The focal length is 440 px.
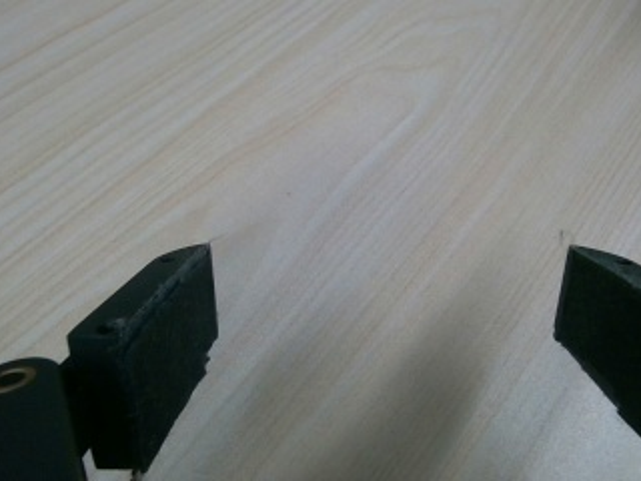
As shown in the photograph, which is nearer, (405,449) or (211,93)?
(405,449)

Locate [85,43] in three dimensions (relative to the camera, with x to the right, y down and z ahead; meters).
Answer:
(-0.099, -0.084, 0.190)

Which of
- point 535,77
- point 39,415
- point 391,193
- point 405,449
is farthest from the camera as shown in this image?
point 535,77

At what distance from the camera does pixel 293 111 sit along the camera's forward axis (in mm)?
168

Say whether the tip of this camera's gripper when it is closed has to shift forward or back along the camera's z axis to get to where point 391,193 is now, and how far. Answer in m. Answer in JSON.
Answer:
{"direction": "forward", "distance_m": 0.037}

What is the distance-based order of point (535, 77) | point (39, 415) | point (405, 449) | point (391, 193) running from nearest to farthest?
point (39, 415) → point (405, 449) → point (391, 193) → point (535, 77)

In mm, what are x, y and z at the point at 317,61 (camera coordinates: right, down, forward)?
(-1, -74, 180)

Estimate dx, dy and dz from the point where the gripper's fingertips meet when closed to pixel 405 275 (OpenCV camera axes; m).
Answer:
(0.010, 0.004, 0.024)

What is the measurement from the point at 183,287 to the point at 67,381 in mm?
24

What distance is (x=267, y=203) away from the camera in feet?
0.494

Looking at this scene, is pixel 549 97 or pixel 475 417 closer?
pixel 475 417

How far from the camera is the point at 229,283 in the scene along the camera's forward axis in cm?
13.8

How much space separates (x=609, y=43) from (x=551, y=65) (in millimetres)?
31

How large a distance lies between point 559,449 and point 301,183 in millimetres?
112

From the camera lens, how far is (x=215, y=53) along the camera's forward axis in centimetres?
18.4

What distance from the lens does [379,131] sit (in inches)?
6.38

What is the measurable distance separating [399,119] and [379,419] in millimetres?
107

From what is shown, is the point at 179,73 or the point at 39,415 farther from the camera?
the point at 179,73

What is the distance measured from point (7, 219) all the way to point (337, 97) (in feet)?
0.406

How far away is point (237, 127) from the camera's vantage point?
166 mm

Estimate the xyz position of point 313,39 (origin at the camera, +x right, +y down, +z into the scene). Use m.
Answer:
(-0.003, -0.086, 0.186)

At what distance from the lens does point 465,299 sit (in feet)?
0.433

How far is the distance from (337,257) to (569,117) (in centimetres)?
10.8

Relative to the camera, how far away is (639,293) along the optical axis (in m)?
0.071

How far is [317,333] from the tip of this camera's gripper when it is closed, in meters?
0.032

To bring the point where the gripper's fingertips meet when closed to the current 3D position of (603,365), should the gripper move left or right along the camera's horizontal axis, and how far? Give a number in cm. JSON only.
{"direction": "right", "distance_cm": 3.7}

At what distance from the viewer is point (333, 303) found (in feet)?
0.438
